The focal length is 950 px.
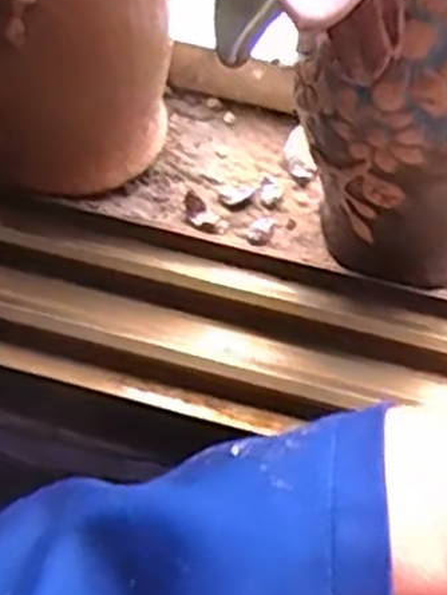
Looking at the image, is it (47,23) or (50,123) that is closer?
(47,23)

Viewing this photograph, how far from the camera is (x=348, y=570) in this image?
204 millimetres

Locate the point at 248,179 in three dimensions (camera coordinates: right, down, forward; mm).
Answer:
(10, -45, 361)

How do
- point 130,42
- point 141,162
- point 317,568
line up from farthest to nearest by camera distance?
point 141,162 > point 130,42 > point 317,568

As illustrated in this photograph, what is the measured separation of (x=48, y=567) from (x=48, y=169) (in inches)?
5.91

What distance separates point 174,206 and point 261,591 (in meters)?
0.179

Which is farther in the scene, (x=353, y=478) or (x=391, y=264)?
(x=391, y=264)

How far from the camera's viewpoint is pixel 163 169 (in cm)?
35.7

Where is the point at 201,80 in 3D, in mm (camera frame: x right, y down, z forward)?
(-8, -85, 373)

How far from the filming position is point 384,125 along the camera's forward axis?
25.2 cm

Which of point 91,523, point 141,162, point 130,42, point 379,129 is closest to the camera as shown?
point 91,523

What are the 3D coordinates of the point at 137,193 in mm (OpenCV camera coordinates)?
(-31, -39, 355)

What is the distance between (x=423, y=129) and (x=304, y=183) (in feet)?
0.350

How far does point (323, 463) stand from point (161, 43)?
160 millimetres

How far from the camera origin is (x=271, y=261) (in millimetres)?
336

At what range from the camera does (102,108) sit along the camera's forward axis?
31.6cm

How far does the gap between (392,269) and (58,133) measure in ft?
0.389

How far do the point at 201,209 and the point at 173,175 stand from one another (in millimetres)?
20

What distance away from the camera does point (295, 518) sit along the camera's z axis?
8.24 inches

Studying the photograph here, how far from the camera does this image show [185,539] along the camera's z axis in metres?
0.216

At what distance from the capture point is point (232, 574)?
20.8 cm

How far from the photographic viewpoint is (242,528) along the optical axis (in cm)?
21.2
